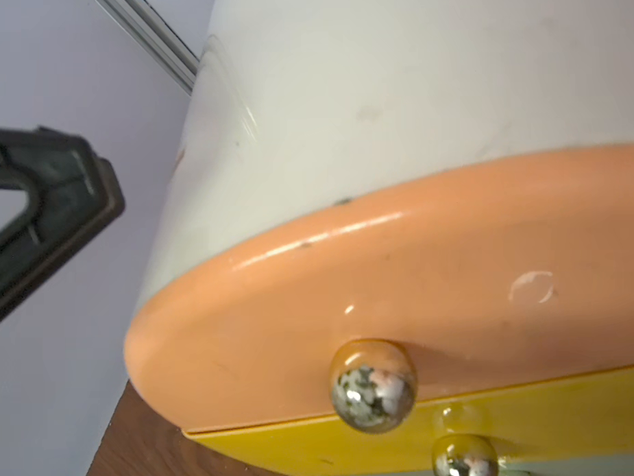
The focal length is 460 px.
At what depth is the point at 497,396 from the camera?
105 mm

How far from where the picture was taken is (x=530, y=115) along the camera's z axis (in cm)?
8.1

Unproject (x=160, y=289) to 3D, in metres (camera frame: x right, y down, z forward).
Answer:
(-0.036, 0.011, 0.102)

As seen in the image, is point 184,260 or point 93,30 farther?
point 93,30

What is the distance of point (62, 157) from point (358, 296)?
0.068m

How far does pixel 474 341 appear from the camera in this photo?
92 millimetres

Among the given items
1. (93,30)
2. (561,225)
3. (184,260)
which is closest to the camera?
(561,225)

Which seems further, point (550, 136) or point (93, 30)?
point (93, 30)

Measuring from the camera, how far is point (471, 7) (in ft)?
0.343

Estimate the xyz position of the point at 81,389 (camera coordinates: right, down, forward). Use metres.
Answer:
(-0.289, 0.174, 0.526)

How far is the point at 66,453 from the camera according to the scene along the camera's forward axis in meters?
0.511

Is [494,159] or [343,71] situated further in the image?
[343,71]

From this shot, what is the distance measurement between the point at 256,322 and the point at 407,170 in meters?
0.040

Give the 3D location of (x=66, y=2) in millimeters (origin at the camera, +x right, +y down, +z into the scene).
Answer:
(-287, -247, 530)

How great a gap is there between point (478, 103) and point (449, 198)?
1.9 cm

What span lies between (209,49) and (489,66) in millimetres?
104

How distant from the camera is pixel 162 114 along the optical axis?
0.627 meters

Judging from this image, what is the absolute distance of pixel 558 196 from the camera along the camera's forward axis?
74 millimetres

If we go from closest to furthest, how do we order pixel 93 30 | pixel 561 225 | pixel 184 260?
pixel 561 225 < pixel 184 260 < pixel 93 30

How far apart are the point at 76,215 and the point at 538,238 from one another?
9.0 cm

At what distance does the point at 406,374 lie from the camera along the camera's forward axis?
87mm

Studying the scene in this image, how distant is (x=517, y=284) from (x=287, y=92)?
0.065 meters

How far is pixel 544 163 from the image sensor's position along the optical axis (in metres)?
0.075
